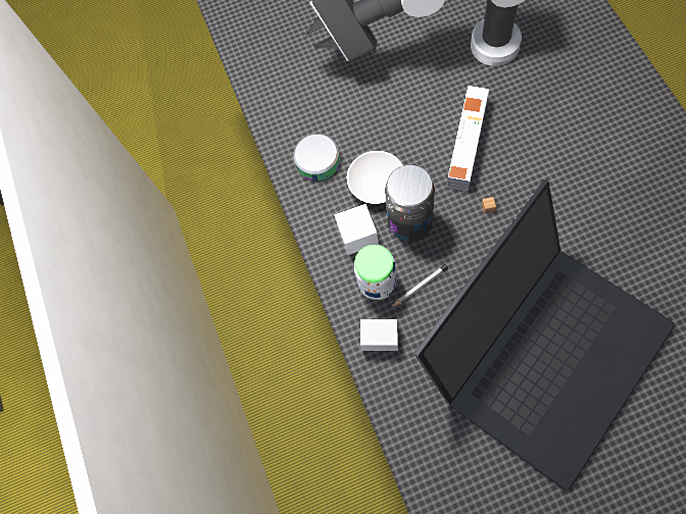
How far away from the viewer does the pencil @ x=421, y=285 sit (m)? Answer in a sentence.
The pencil @ x=421, y=285 lies at roughly 1.17 m from the camera.
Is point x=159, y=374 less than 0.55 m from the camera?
nope
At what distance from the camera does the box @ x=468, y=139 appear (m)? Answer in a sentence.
The box @ x=468, y=139 has a depth from the camera of 1.22 m.
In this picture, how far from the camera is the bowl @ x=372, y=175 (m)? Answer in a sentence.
The z-distance from the camera to the bowl @ x=372, y=175 is 1.25 m.
